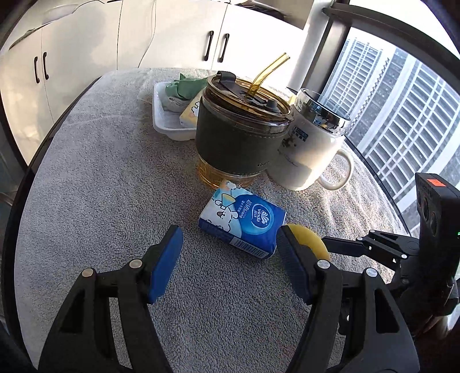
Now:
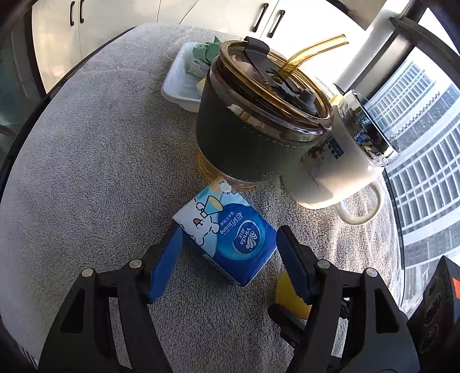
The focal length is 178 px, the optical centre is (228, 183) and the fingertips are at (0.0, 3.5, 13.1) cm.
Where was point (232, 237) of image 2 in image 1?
[249, 218]
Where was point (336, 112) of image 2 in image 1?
[294, 108]
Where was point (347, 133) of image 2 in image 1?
[306, 121]
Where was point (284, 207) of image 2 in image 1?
[278, 194]
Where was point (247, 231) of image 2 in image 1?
[258, 211]
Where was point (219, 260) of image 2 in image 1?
[246, 239]
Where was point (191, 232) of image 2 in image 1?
[218, 223]
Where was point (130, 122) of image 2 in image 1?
[132, 159]
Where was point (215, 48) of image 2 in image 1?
[186, 84]
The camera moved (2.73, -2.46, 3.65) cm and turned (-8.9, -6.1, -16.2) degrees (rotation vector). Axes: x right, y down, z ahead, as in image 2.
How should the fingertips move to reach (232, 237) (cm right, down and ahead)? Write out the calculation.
In image 1: (249, 218)
Lens distortion: small
With the camera's turn undone = (249, 218) rotated by (8.9, 6.1, 16.2) degrees = (261, 198)
Shift in y = 198 - 237 = -39 px
Pixels from centre = 198 - 183 = 15 px
Depth = (focal length · move down - pixels from centre · move ahead) / shift = (178 · (-2.46) - 15 · 3.65) / (-39) = (-437.88 - 54.75) / (-39) = -492.63 / (-39) = 12.6 cm
Right of the camera = (x - centre x) · depth / focal length = (232 - 228) · 12.6 / 178 = 0.3 cm
Down from the camera = (y - centre y) · depth / focal length = (237 - 183) · 12.6 / 178 = 3.8 cm
Offset = (right, down, depth) - fingertips = (0.3, 3.8, 12.6) - (0.0, 3.5, 13.1) = (0.3, 0.3, -0.5) cm
Would the fingertips close on that exact spot? yes
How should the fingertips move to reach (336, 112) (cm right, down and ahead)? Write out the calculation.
In image 1: (294, 108)
Lens distortion: too large to triangulate
Depth by eye ≈ 12.4 cm
Right of the camera ≈ 9.4 cm
Down from the camera ≈ -6.2 cm
Offset = (right, down, depth) - fingertips = (9.4, -6.2, 12.4) - (0.0, 3.5, 13.1) = (9.4, -9.7, -0.7) cm
Would the fingertips close on that exact spot? no
